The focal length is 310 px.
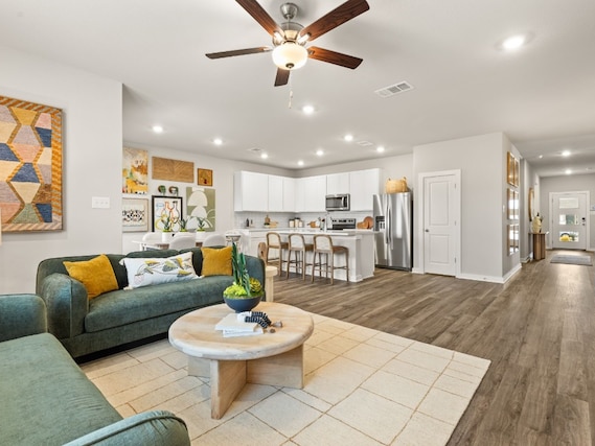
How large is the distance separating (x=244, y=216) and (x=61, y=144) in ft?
16.7

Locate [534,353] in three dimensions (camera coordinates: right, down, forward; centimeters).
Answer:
(197, 109, 260)

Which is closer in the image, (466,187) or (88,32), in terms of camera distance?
(88,32)

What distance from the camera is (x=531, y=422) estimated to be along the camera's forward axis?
1.74 metres

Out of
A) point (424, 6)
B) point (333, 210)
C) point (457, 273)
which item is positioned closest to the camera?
point (424, 6)

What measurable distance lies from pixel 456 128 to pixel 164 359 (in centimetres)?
535

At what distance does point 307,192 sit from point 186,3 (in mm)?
6739

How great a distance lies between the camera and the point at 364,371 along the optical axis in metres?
2.29

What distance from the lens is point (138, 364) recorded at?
238cm

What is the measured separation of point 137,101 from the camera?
4.01 metres

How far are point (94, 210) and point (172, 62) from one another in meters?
1.75

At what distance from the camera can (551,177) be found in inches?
440

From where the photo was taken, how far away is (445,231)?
6055 millimetres

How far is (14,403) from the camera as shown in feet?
3.44

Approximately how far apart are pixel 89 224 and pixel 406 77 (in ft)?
12.3

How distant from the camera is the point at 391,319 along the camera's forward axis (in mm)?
3476

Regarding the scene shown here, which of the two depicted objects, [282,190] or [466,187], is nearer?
[466,187]

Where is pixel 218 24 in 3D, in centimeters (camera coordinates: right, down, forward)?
(-63, -157, 243)

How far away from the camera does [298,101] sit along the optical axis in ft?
13.2

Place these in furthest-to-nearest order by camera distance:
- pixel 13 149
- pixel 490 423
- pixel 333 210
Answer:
pixel 333 210 > pixel 13 149 > pixel 490 423

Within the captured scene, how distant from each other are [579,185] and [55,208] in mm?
14216

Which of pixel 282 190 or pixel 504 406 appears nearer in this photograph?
pixel 504 406

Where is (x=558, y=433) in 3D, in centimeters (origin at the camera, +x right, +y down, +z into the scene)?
(138, 112, 165)
